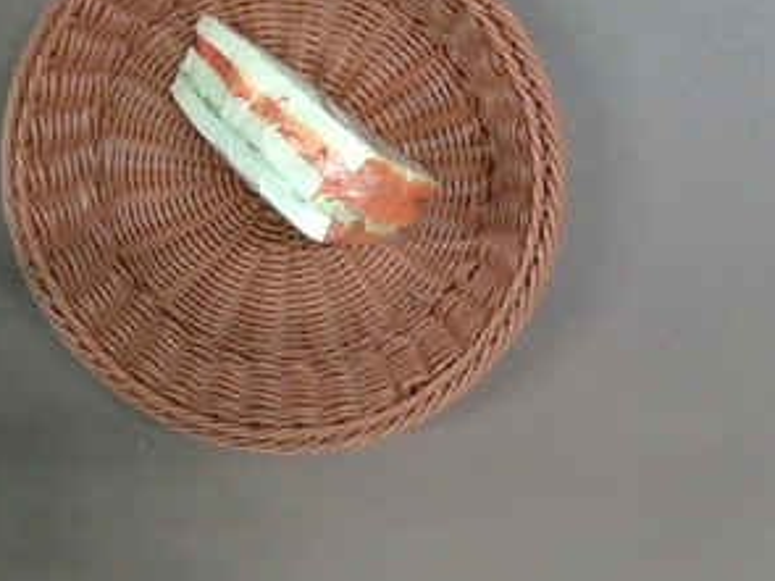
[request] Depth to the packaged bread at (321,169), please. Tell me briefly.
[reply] That's 460 millimeters.
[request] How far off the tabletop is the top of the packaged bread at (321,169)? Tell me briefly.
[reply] Its top is 127 millimeters up.
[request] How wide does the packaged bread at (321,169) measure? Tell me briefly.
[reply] I'd put it at 54 millimeters.
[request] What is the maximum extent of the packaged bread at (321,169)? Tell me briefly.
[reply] Maybe 141 millimeters.
